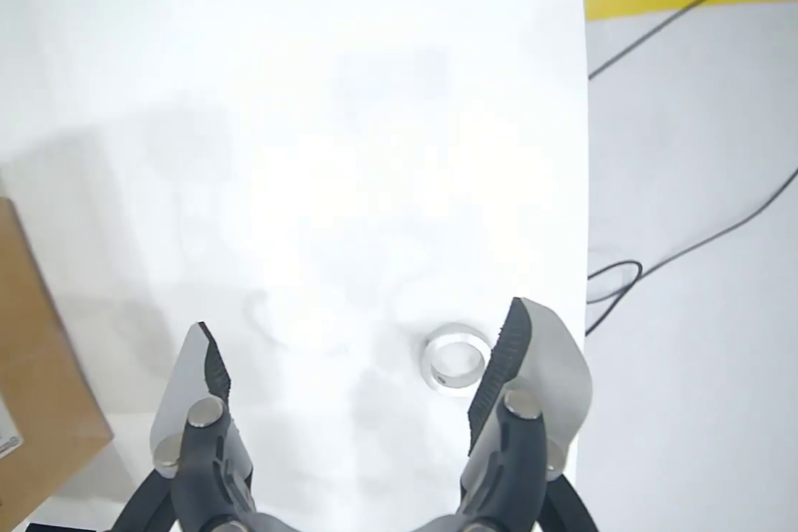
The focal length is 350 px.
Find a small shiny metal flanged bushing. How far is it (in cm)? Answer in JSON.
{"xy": [461, 385], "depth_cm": 24.1}
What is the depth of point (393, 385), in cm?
26.8
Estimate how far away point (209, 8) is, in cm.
19.5
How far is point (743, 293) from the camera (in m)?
0.708
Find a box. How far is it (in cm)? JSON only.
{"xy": [40, 398], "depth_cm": 27.7}
